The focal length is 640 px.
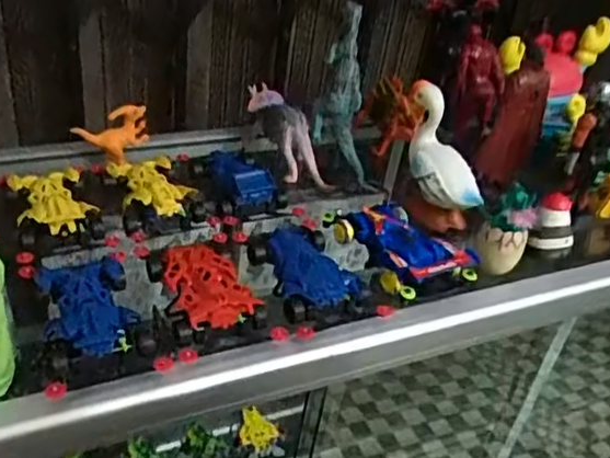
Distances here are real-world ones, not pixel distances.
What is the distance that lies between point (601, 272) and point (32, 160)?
0.626 metres

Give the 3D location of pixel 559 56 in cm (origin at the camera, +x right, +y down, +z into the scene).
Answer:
(35.3, -24.0, 91.8)

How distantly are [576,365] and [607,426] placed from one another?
195mm

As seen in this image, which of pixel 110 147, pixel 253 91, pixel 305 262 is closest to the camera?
pixel 305 262

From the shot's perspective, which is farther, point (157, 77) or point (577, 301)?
point (157, 77)

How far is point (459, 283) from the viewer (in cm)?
59.7

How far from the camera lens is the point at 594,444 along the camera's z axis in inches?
73.47

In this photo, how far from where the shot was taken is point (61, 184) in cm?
61.8

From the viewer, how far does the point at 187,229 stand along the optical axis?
0.621m

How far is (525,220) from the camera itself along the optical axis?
588 mm

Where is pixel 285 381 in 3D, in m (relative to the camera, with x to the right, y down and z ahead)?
(-0.016, 0.121, 0.509)

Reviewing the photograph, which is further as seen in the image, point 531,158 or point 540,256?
point 531,158

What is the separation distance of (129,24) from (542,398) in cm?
160.6

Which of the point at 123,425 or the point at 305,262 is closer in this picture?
the point at 123,425

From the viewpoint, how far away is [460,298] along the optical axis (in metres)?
0.591

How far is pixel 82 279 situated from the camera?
51.4 cm

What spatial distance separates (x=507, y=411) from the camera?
1.880 meters

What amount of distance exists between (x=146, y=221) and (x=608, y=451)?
171.8 cm

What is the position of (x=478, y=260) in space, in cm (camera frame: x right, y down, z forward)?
(15.7, 2.8, 59.4)

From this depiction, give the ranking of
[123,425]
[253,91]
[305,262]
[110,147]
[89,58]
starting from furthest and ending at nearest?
[89,58], [253,91], [110,147], [305,262], [123,425]

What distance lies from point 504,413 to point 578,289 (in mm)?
1359

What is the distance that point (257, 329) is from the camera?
527mm

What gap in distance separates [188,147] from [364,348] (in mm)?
375
